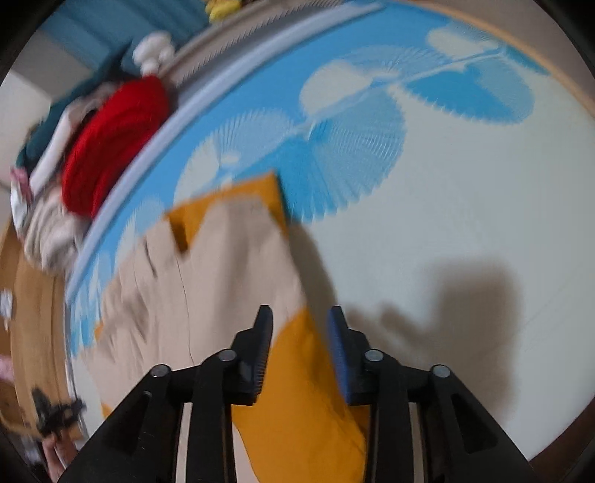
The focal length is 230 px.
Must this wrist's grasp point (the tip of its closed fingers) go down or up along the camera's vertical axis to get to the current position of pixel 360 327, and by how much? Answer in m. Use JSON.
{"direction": "down", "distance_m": 0.033}

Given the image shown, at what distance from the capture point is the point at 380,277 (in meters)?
0.203

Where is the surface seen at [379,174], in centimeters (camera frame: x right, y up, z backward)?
(8.9, 8.5, -23.3)

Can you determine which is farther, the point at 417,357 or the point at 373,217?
the point at 373,217

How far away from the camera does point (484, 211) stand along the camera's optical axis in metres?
0.172

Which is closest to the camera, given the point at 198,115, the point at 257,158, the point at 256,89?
the point at 257,158

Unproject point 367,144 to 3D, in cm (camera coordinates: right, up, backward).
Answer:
(8.4, 13.1, -25.1)

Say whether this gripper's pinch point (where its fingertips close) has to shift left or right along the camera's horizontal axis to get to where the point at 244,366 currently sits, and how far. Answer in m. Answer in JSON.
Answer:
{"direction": "left", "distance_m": 0.021}

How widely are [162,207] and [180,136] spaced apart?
23.3 cm

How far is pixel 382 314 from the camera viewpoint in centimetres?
19.3

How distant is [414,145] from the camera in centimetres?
22.4

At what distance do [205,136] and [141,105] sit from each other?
36.2 cm

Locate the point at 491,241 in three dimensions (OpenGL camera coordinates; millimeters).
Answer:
(186, 10, -162)

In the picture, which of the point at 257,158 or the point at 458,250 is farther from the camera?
the point at 257,158

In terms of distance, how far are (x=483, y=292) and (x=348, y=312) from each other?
0.435ft

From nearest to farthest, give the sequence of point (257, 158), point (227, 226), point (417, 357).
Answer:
point (417, 357)
point (227, 226)
point (257, 158)

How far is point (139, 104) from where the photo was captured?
1.583 ft

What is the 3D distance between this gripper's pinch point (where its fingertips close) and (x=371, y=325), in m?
0.097

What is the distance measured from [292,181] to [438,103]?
23.8cm

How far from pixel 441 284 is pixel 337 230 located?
0.117 meters

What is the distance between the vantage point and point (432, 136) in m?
0.216

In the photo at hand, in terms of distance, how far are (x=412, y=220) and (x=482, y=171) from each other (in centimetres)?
11.0

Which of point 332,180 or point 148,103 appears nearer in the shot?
point 332,180

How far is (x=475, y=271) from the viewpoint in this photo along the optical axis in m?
0.164

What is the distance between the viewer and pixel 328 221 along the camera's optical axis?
0.243 meters

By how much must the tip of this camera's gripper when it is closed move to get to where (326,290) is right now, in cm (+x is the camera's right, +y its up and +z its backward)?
(2.6, -0.2, -9.3)

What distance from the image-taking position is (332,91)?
1.011 ft
